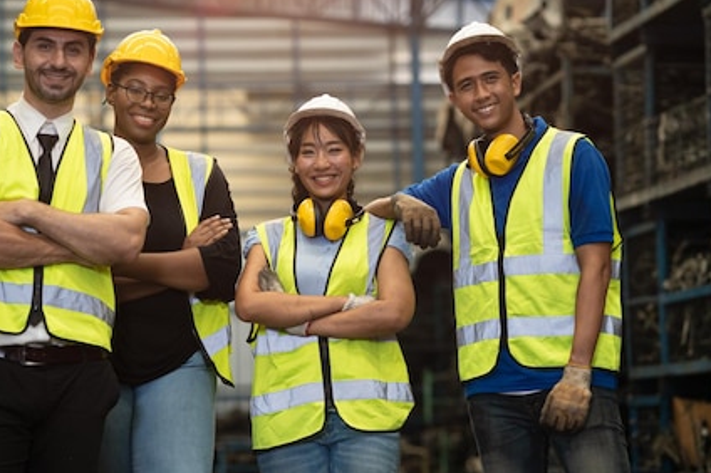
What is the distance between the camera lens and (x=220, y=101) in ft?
97.3

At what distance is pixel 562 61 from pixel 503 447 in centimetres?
796

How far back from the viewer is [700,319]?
9.91 m

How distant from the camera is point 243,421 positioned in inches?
962

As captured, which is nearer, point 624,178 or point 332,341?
point 332,341

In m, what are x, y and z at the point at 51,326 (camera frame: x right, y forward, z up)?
(-0.83, 4.13, -0.24)

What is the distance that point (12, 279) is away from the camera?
13.7ft

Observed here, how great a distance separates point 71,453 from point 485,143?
5.21 feet

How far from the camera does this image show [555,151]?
4632 mm

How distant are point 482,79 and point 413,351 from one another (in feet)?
53.9

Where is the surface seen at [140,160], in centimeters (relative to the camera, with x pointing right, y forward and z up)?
(-68, 483, 24)

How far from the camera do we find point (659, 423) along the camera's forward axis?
1049cm

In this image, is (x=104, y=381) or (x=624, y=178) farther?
(x=624, y=178)

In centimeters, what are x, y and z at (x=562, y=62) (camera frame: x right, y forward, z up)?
(163, 1207, 137)

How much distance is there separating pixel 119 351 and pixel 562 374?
52.2 inches

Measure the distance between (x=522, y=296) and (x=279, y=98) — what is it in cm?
2531

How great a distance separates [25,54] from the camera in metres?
4.44

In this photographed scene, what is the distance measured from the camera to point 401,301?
4723mm

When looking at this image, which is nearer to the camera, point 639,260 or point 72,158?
point 72,158

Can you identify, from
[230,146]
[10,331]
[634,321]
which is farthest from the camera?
[230,146]

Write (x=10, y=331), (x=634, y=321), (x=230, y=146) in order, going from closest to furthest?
1. (x=10, y=331)
2. (x=634, y=321)
3. (x=230, y=146)

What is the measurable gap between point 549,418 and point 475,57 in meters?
1.14

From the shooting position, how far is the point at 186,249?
4.68 metres
